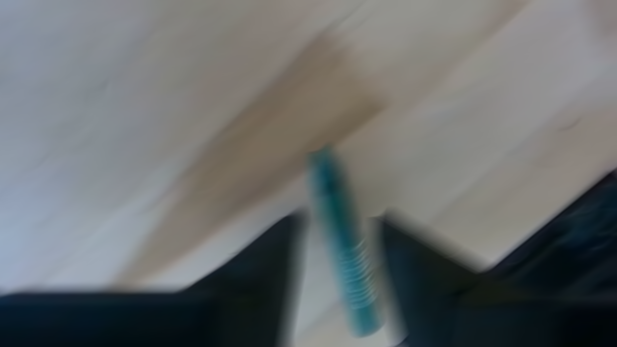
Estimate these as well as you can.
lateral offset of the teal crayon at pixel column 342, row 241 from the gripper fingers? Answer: right by 0.1 centimeters
